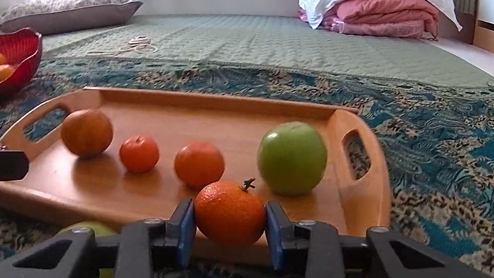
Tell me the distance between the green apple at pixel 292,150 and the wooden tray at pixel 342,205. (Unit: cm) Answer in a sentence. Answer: The vector from the green apple at pixel 292,150 to the wooden tray at pixel 342,205 has a length of 6.3 cm.
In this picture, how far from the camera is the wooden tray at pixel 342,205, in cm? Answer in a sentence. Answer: In camera coordinates, the wooden tray at pixel 342,205 has a depth of 25.5 cm.
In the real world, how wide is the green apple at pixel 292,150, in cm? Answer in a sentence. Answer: For the green apple at pixel 292,150, the width is 5.5 cm.
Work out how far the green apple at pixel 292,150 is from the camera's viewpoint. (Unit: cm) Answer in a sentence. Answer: The green apple at pixel 292,150 appears at a camera distance of 25.0 cm.
